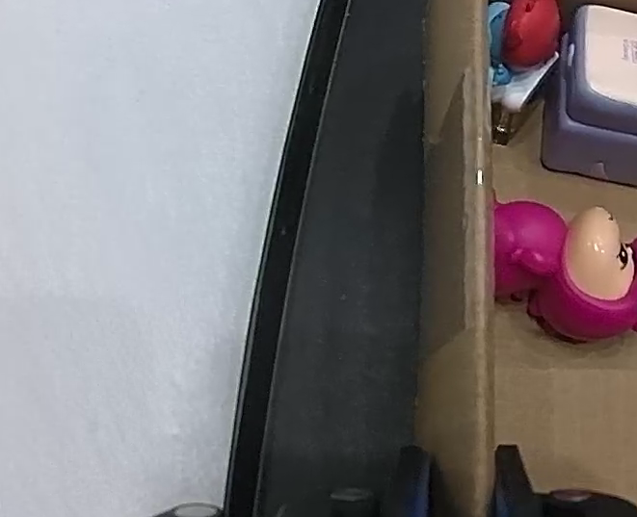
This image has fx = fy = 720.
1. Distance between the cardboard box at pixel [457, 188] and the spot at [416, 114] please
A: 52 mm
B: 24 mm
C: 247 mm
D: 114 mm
D: 114 mm
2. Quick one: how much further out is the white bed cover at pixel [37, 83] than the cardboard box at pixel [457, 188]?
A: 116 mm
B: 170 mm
A: 116 mm
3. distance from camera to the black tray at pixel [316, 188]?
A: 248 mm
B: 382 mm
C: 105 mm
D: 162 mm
A: 248 mm
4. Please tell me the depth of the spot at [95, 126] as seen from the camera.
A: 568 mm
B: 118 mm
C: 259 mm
C: 259 mm
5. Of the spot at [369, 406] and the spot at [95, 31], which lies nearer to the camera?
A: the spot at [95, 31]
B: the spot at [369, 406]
B: the spot at [369, 406]
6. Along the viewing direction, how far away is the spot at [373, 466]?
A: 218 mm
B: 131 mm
A: 218 mm
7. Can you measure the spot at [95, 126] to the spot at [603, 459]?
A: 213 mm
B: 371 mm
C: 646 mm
A: 213 mm
